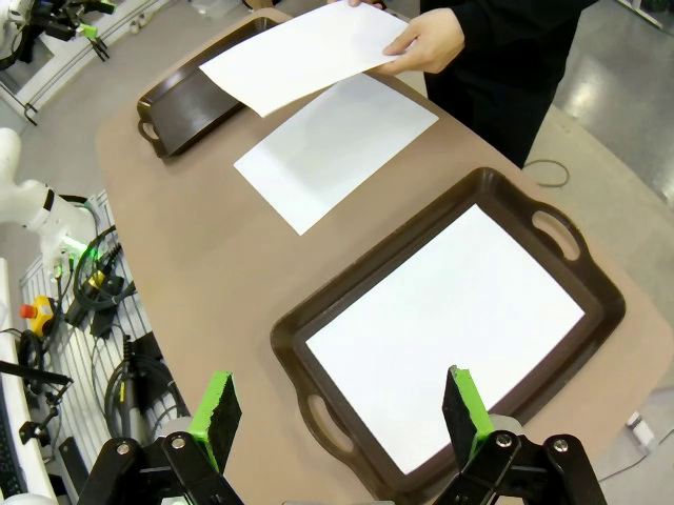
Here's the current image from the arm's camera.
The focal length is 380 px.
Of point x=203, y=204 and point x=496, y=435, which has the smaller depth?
point x=496, y=435
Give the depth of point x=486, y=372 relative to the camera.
419 millimeters
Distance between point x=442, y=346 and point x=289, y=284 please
227 millimeters
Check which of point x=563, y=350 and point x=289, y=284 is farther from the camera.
point x=289, y=284
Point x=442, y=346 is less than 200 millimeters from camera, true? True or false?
false
